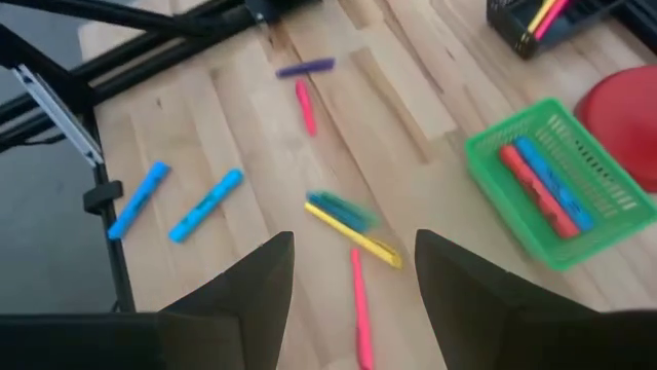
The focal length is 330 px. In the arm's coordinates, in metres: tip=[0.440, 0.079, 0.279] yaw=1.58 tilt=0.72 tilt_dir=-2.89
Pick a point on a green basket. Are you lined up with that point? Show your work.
Green basket: pixel (590, 175)
Going straight down, the gripper lands at: (386, 287)
Offset right in the picture ≈ 0.220 m
Offset up in the picture ≈ 0.110 m
Picture right, in the arm's axes = (cos(yaw), sin(yaw)) = (cos(1.58), sin(1.58)) = (-0.009, 1.000)
Picture up, in the arm's axes = (-sin(yaw), cos(yaw)) = (-1.000, -0.009)
Move = offset right · picture right + offset up · picture up = 0.220 · (-0.009, 1.000) + 0.110 · (-1.000, -0.009) = (-0.112, 0.219) m
New position = tip + move = (0.440, 0.079) + (-0.112, 0.219) = (0.328, 0.298) m
Distance to move = √((-0.112)² + 0.219²) = 0.246 m
Lined up (within 0.02 m)? 0.246 ≥ 0.02, so no
